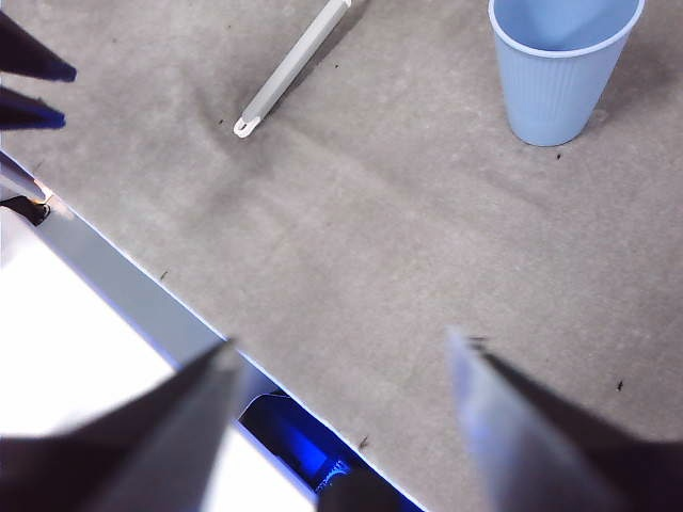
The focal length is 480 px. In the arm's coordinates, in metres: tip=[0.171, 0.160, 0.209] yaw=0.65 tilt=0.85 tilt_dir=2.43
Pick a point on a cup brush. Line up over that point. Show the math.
Cup brush: at (294, 65)
Where the gripper would land: (419, 430)
Gap right in the image ≈ -0.098 m
Gap up in the image ≈ 0.324 m
Image right, in the arm's axes = (cos(yaw), sin(yaw)) = (cos(0.65), sin(0.65)) = (0.796, 0.605)
Image up, in the arm's axes = (-sin(yaw), cos(yaw)) = (-0.605, 0.796)
Move = gap right × image right + gap up × image up = -0.098 × (0.796, 0.605) + 0.324 × (-0.605, 0.796) = (-0.274, 0.199) m
New position = tip + move = (0.171, 0.160) + (-0.274, 0.199) = (-0.103, 0.359) m
Distance to move = √((-0.274)² + 0.199²) = 0.339 m
Already lined up (within 0.02 m)? 0.339 ≥ 0.02, so no
